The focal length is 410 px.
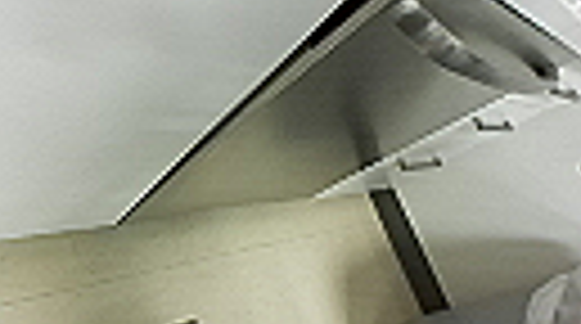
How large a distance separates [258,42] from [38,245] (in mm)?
693

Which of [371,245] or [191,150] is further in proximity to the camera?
[371,245]

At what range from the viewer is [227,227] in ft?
3.779

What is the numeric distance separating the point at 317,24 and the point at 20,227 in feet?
2.055

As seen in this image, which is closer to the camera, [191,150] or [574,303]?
[191,150]

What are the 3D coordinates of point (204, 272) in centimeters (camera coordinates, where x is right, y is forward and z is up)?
(-22.1, 103.6, -28.5)

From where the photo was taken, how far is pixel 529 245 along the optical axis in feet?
4.383

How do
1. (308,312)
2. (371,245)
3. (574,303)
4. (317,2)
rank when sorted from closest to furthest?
(317,2) < (574,303) < (308,312) < (371,245)

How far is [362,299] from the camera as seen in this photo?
1392 millimetres

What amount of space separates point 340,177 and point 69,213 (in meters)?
0.690

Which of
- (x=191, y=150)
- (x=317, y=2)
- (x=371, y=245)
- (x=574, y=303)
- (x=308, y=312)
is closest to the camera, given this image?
(x=317, y=2)

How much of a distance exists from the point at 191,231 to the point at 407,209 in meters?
0.872

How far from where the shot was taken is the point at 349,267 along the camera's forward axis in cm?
142.1

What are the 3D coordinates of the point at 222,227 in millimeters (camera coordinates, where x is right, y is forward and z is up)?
(-192, 1142, -185)

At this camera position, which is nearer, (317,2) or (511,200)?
(317,2)

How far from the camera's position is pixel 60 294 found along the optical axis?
80.1 centimetres

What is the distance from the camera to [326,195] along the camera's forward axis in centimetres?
132.7

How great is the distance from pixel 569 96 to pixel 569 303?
1.731 ft

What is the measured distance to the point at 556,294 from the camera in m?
0.979

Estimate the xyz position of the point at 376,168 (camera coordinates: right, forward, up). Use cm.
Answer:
(24.4, 120.1, -2.0)

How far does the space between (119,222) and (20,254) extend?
20.2 cm

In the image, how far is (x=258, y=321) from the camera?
107.6 cm

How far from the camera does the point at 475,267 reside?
144.2 cm
